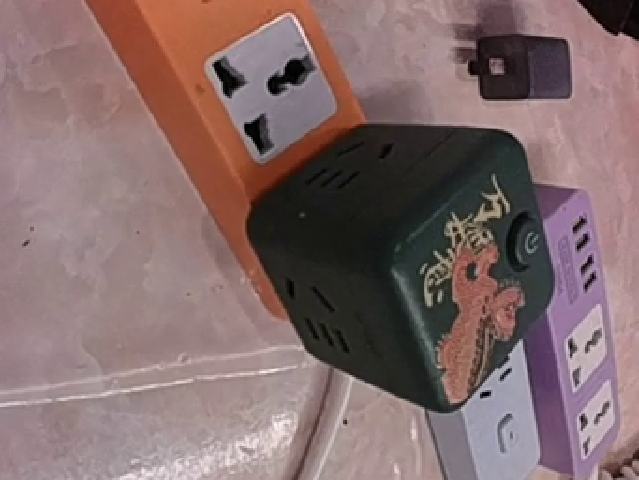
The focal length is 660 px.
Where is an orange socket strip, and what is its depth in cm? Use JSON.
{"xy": [205, 30], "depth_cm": 16.6}
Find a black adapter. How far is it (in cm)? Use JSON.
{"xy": [521, 60], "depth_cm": 24.3}
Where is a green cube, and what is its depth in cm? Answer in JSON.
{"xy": [400, 263], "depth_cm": 13.8}
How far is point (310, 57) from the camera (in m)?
0.184
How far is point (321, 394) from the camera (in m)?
0.254
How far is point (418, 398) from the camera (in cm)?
16.0
